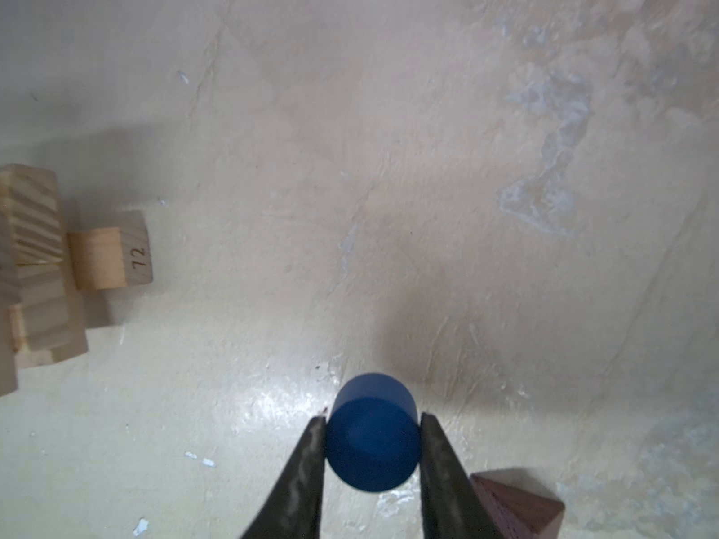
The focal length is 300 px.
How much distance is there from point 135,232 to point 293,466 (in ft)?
0.403

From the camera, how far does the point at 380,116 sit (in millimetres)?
127

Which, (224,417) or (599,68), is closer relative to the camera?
(599,68)

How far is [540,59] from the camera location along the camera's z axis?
0.379 ft

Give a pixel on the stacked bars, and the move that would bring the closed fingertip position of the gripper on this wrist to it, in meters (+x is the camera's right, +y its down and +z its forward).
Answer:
(15,280), offset (-0.119, -0.046, 0.012)

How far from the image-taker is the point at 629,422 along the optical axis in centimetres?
11.9

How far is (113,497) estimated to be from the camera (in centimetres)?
16.1

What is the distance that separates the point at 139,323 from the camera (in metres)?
0.152

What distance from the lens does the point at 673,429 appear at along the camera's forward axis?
117mm

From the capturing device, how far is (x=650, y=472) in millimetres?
119

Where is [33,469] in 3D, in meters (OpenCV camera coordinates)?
(-0.170, 0.098, 0.168)

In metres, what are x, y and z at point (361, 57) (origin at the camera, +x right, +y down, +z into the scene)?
(0.001, -0.083, 0.126)

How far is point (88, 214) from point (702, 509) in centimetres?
29.4

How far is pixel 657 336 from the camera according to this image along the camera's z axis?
4.54 inches

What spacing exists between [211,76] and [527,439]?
7.95 inches

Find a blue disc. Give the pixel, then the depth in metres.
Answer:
(373,444), 0.091 metres

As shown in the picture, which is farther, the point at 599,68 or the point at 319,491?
the point at 599,68

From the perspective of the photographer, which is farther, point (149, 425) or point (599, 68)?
point (149, 425)

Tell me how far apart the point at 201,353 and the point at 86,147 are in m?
0.107
